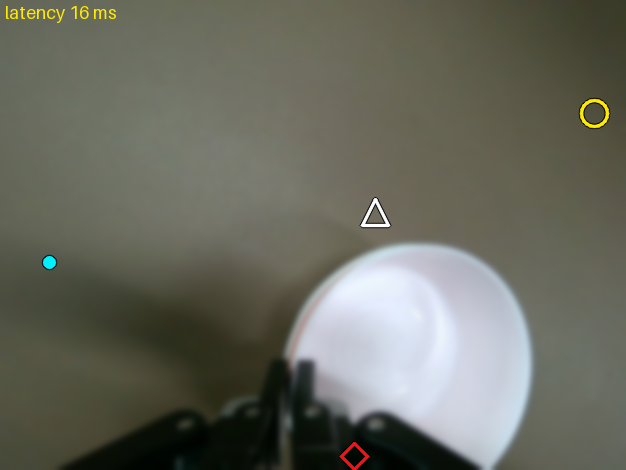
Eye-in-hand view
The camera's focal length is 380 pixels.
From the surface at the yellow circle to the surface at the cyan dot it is 0.33 metres.
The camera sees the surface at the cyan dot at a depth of 0.18 metres.
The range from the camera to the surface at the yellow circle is 0.25 metres.
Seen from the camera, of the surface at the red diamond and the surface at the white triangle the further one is the surface at the white triangle.
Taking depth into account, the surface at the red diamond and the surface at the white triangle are 0.14 metres apart.
